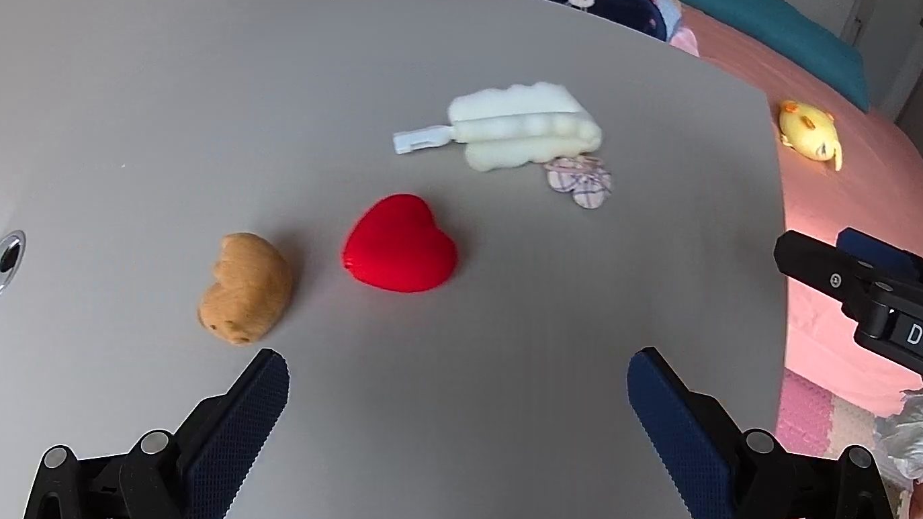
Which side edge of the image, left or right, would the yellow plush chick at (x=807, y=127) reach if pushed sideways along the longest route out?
left

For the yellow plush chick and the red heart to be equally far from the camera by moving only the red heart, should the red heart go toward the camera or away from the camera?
away from the camera

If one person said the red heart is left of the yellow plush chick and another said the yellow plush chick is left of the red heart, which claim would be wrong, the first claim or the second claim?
the second claim

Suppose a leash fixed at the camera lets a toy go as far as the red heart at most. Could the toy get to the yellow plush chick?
no

